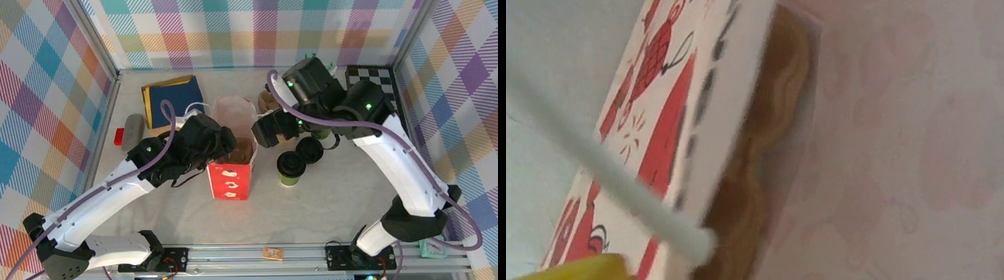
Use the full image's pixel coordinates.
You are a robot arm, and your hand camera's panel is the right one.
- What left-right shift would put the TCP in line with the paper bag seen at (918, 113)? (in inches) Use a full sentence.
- The lateral move that lines the hand up with the paper bag seen at (918, 113) is 2.0 inches to the right.
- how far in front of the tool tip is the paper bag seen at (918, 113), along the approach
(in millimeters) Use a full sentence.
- The fingertips would draw even with the paper bag seen at (918, 113) after a forward move of 135 millimeters.
